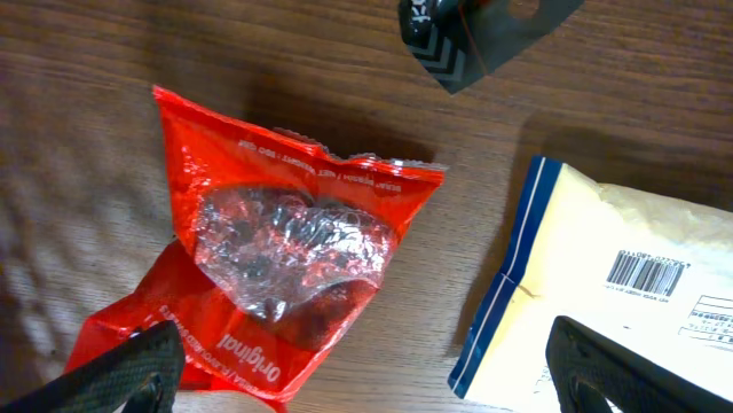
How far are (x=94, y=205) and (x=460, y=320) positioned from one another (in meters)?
0.199

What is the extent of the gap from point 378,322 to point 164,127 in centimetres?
14.3

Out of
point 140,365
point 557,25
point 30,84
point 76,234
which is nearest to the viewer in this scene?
point 140,365

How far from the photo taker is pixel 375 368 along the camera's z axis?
0.220 meters

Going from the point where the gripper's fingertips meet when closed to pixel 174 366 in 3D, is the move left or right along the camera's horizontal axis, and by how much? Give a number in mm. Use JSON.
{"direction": "left", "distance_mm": 47}

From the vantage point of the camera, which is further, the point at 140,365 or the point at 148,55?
the point at 148,55

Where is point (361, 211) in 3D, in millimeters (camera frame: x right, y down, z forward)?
(-2, 2, 145)

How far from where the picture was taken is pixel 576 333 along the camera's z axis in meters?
0.083

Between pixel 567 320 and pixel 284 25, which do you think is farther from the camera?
pixel 284 25

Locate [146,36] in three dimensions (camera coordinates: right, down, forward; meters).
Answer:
(-0.091, -0.070, 0.151)

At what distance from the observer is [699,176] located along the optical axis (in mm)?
162

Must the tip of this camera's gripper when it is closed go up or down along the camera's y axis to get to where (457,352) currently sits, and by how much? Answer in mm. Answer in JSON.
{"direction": "down", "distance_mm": 49}

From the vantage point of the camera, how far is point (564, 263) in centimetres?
15.2

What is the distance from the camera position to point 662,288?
0.496ft

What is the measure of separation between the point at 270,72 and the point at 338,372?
17.1 centimetres

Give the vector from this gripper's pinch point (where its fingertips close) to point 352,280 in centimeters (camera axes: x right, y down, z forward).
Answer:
(-0.6, -0.2, 6.6)

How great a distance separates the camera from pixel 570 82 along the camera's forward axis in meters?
0.149

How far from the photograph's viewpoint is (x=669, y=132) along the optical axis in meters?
0.155

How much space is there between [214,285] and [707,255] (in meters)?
0.200

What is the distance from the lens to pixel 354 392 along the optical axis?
0.754 ft

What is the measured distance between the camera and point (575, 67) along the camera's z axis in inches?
5.78

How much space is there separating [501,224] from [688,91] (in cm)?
9.0

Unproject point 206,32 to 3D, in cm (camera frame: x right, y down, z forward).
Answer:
(-6.5, -7.0, 14.9)

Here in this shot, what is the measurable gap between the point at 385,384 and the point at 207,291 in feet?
0.416

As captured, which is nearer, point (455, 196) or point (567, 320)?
point (567, 320)

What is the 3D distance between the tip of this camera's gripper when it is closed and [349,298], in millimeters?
70

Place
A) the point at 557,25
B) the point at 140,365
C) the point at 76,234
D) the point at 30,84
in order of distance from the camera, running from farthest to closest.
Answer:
the point at 76,234
the point at 30,84
the point at 557,25
the point at 140,365
